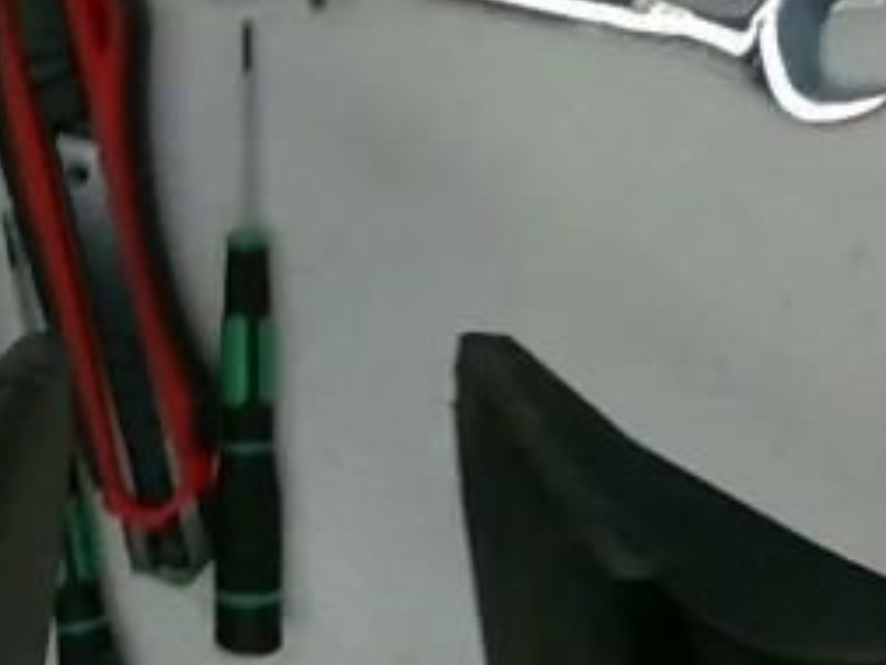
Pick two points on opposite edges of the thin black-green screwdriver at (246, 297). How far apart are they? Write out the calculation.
Physical size ≈ 14.6 cm
Edge pixels: (246, 22), (246, 652)
Size in the image = 652 - 22 = 630 px
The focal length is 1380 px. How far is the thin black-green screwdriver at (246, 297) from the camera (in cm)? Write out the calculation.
Distance from the camera = focal length · physical size / size in the image = 1380 · 14.6 / 630 = 32.0 cm
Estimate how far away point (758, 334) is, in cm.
31.9
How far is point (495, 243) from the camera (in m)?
0.32
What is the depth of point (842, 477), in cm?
31.8
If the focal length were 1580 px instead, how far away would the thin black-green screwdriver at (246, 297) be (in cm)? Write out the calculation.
Distance from the camera = focal length · physical size / size in the image = 1580 · 14.6 / 630 = 36.6 cm
